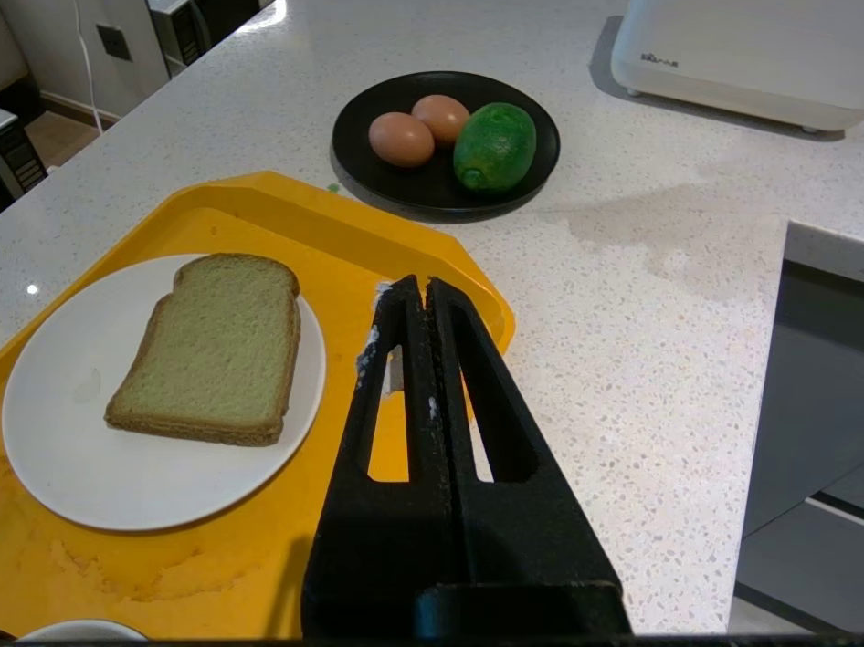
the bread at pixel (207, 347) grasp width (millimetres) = 104
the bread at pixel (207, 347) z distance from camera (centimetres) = 39
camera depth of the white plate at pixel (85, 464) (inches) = 14
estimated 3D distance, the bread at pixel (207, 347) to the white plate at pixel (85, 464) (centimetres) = 10
